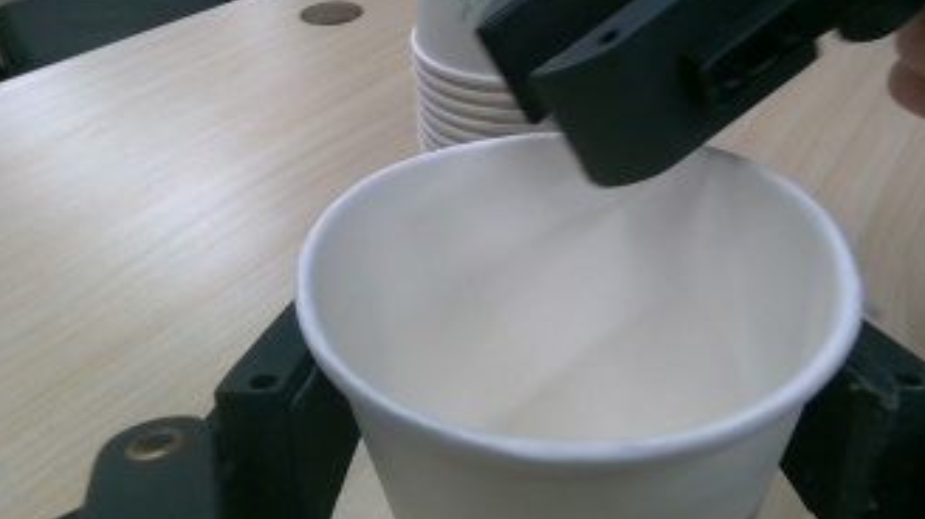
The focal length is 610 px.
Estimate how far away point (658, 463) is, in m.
0.051
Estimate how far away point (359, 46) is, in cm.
43.8
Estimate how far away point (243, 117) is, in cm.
36.7
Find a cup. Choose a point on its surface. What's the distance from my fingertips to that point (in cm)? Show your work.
Where the fingertips would meet: at (549, 317), depth ≈ 11.4 cm
Cup: at (576, 339), depth ≈ 10.5 cm
Forward = object depth − fingertip depth = 10.5 − 11.4 = -0.9 cm
Right of the fingertips ≈ 0.4 cm
Down from the fingertips ≈ 0.3 cm
Total distance = √(forward² + right² + down²) = √((-0.9)² + 0.4² + 0.3²) = 1.0 cm
